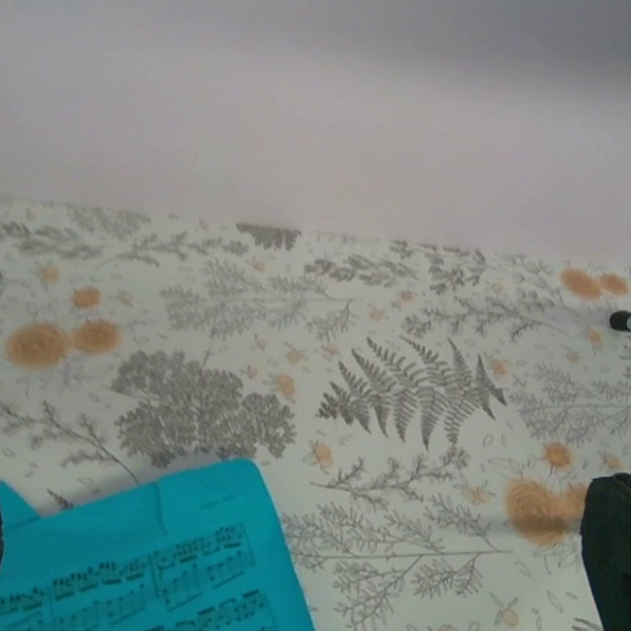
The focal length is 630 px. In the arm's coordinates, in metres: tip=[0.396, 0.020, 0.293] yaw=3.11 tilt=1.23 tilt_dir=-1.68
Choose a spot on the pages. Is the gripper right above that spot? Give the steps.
Pages: at (159, 566)
Spot straight below the gripper: below the image
Offset right in the image ≈ -0.021 m
Offset up in the image ≈ 0.088 m
Image right, in the arm's axes = (cos(yaw), sin(yaw)) = (cos(3.11), sin(3.11)) = (-1.000, 0.032)
Image up, in the arm's axes = (-sin(yaw), cos(yaw)) = (-0.032, -1.000)
Move = offset right × image right + offset up × image up = -0.021 × (-1.000, 0.032) + 0.088 × (-0.032, -1.000) = (0.018, -0.089) m
Goal = tip + move = (0.396, 0.020) + (0.018, -0.089) = (0.414, -0.069) m
Length of the move = √(0.018² + (-0.089)²) = 0.091 m
Lined up (within 0.02 m)? 0.091 ≥ 0.02, so no
